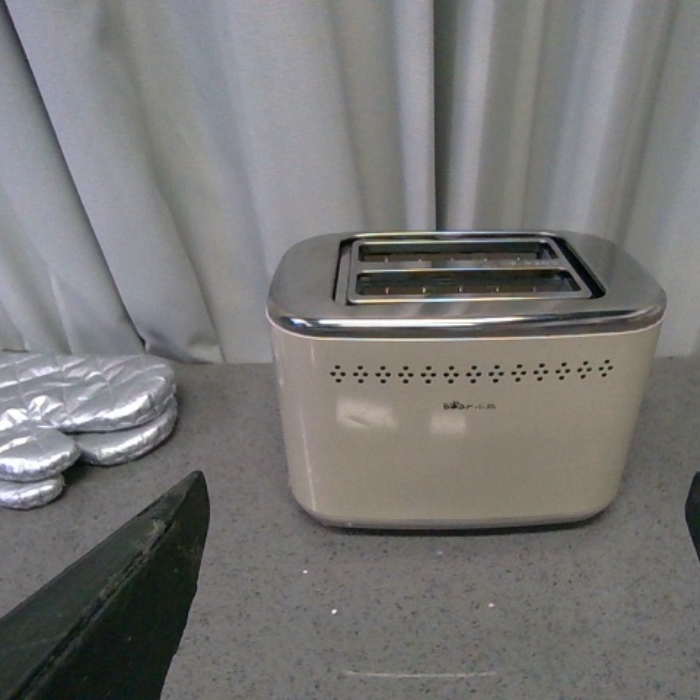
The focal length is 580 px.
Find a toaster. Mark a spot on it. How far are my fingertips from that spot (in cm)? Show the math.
Where the fingertips would meet: pixel (434, 487), depth ≈ 10.0 cm
Toaster: pixel (464, 371), depth ≈ 34.4 cm
Forward = object depth − fingertip depth = 34.4 − 10.0 = 24.4 cm
Right of the fingertips ≈ 3.7 cm
Down from the fingertips ≈ -1.4 cm
Distance = √(forward² + right² + down²) = √(24.4² + 3.7² + (-1.4)²) = 24.7 cm
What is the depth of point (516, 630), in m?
0.363
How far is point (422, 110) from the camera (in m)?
0.512
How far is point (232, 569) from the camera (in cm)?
40.2
